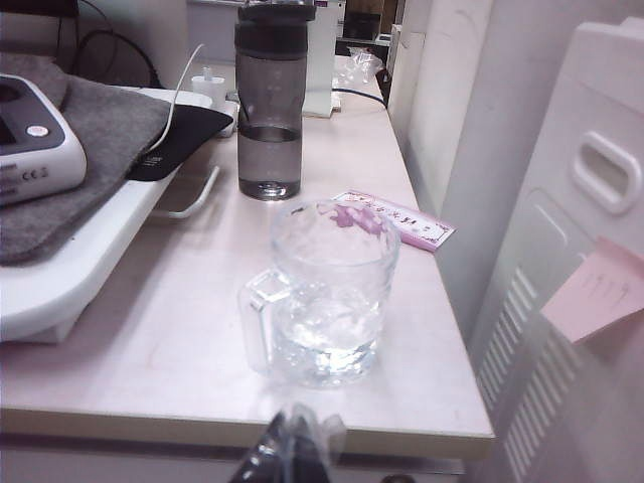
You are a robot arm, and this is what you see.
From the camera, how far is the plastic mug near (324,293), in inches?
9.9in

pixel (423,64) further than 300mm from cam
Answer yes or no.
Yes

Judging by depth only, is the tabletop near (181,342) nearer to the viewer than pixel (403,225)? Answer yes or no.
Yes

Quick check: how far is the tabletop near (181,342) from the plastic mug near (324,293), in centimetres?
12.6cm

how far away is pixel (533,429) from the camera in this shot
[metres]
0.437m

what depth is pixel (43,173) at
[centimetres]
31.8cm

